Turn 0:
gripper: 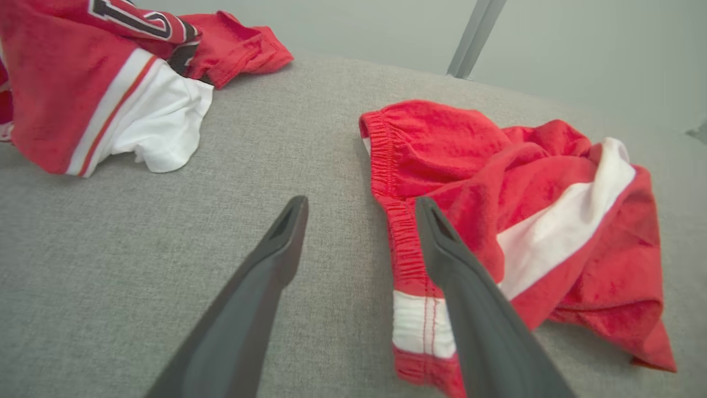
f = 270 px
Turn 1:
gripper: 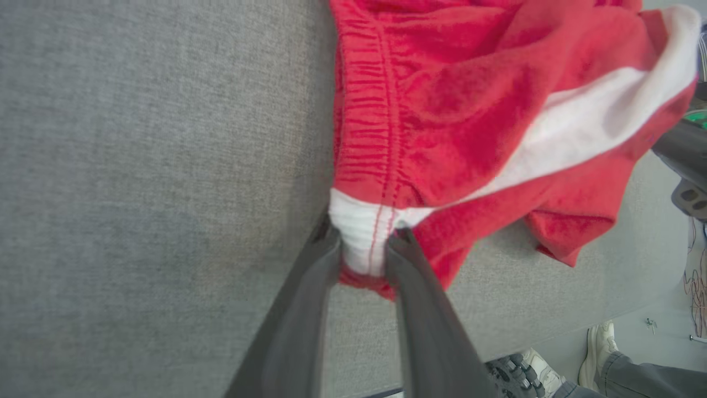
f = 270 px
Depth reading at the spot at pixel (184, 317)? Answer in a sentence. The picture puts the spot at pixel (184, 317) at a depth of 9.4 centimetres.
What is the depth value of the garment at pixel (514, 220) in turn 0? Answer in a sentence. In camera coordinates, the garment at pixel (514, 220) in turn 0 has a depth of 14.1 centimetres.
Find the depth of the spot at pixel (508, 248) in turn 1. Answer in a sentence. The spot at pixel (508, 248) in turn 1 is at a depth of 17.1 centimetres.
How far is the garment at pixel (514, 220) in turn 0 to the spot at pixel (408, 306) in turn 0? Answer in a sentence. Going straight from the garment at pixel (514, 220) in turn 0 to the spot at pixel (408, 306) in turn 0 covers 7.5 centimetres.
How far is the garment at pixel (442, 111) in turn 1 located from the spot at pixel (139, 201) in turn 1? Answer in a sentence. The actual distance between the garment at pixel (442, 111) in turn 1 and the spot at pixel (139, 201) in turn 1 is close to 11.3 centimetres.
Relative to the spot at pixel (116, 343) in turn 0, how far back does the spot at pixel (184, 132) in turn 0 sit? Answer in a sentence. Along the optical axis, the spot at pixel (184, 132) in turn 0 lies beyond the spot at pixel (116, 343) in turn 0 by 7.0 centimetres.
